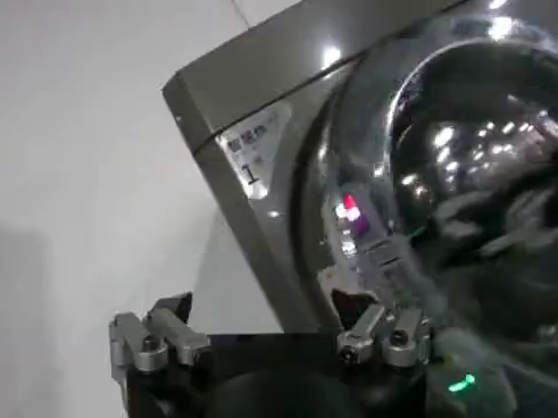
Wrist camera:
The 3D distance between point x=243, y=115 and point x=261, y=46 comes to 4.5 inches.
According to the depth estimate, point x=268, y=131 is 22.7 inches from the camera.
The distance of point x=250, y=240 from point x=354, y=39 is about 13.5 inches.
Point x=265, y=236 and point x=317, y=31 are 12.9 inches apart.
